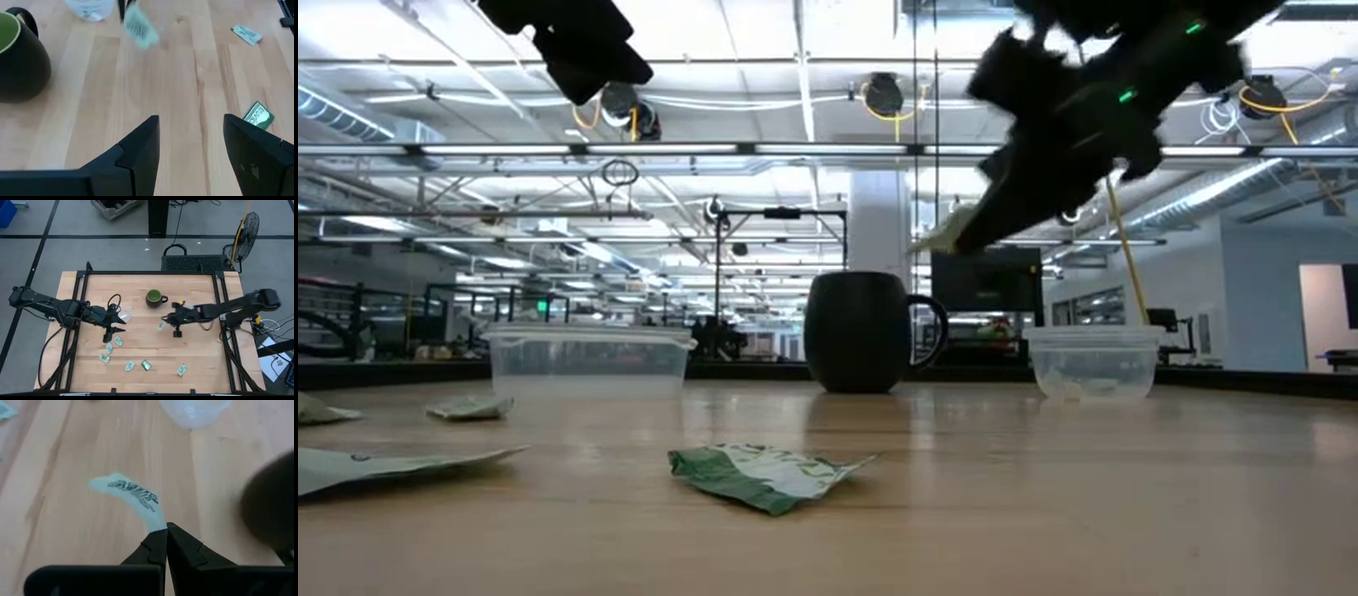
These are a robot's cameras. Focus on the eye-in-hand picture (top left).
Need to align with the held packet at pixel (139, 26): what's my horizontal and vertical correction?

left: 52mm; up: 31mm

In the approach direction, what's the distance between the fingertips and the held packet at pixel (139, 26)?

approx. 196mm

